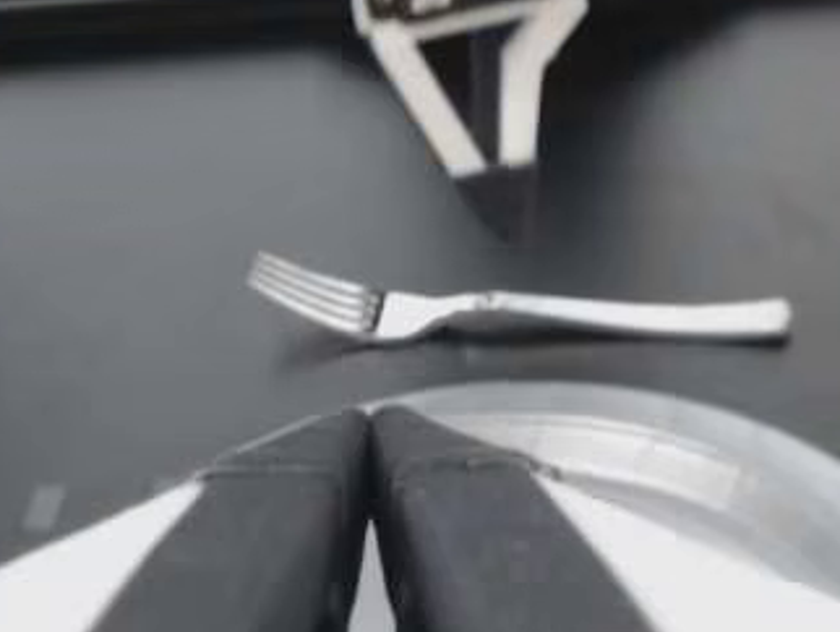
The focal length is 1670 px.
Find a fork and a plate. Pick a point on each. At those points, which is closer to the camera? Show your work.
Fork: at (525, 306), depth ~ 55.8 cm
Plate: at (760, 492), depth ~ 46.7 cm
Depths: 46.7 < 55.8
Closer: plate
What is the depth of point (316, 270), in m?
0.60
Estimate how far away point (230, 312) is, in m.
0.59
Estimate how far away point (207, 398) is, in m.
0.55
